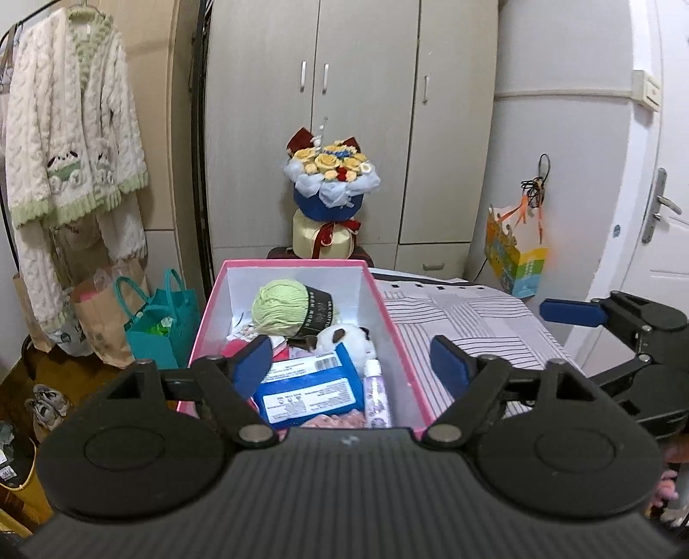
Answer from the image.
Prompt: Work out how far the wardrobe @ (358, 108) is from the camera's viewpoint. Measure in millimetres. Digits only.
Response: 1006

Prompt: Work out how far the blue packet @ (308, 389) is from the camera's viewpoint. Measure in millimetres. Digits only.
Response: 318

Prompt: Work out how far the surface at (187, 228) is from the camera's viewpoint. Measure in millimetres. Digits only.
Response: 1239

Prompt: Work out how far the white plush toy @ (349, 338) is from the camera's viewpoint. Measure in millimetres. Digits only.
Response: 377

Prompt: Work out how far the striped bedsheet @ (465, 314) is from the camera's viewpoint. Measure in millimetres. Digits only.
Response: 573

